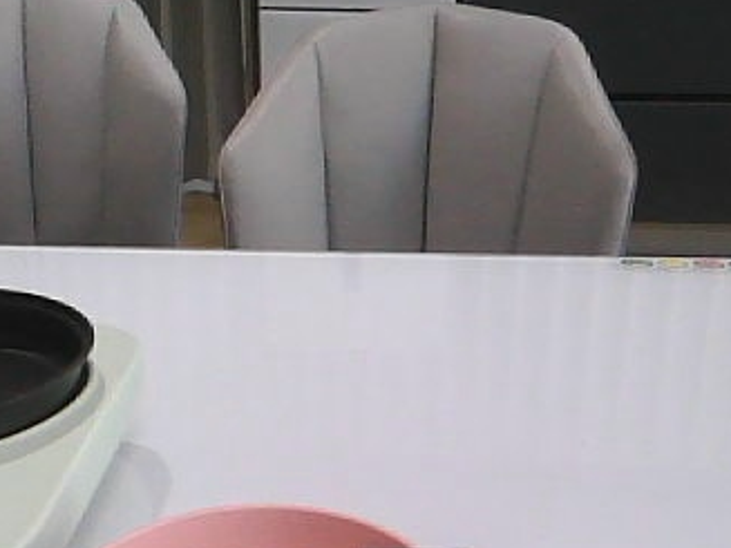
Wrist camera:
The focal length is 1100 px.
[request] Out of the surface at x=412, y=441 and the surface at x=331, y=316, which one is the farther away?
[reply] The surface at x=331, y=316.
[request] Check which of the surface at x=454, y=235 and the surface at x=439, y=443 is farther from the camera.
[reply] The surface at x=454, y=235.
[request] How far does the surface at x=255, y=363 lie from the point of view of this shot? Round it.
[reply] 27 inches.
